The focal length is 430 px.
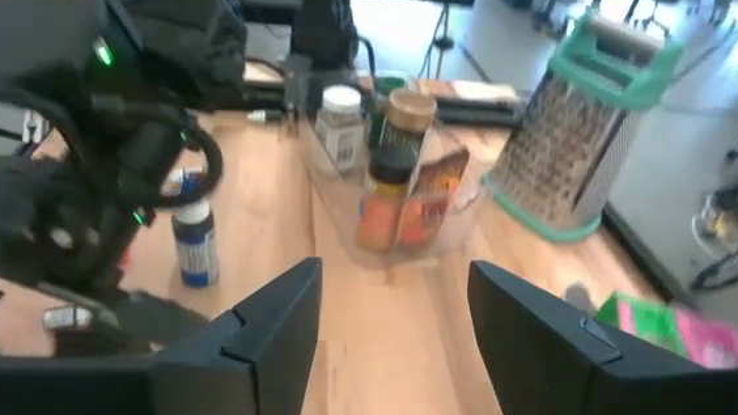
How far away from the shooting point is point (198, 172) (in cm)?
50.4

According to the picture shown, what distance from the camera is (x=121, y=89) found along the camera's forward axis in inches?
8.75

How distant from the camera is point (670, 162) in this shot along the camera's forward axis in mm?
2639

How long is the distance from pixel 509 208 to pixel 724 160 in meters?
3.087

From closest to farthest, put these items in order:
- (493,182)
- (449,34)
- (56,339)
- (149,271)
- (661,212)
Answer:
(56,339)
(149,271)
(493,182)
(449,34)
(661,212)

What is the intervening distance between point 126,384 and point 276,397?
0.039 m

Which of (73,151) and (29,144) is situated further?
(29,144)

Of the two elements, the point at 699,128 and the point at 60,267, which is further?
the point at 699,128

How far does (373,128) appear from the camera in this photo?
0.567 m

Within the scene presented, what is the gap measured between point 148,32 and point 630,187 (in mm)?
2622

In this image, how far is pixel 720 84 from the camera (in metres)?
3.946

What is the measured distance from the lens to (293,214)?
0.495 metres

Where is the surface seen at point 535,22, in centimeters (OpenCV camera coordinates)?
(183.3, -202.9, 463.1)

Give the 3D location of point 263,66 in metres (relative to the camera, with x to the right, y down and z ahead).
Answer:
(-0.193, -0.259, 0.771)

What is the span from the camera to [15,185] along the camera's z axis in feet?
0.583

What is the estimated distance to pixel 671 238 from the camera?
6.701 feet

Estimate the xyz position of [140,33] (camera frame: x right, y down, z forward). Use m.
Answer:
(-0.145, -0.111, 0.264)

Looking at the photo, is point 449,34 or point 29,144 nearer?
point 29,144

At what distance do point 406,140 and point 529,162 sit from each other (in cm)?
15.9

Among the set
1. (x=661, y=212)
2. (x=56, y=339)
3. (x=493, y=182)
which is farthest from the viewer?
(x=661, y=212)

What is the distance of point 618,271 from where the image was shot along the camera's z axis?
1.674 feet

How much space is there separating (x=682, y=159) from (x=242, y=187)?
10.133 feet

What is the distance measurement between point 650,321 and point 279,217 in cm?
36.1
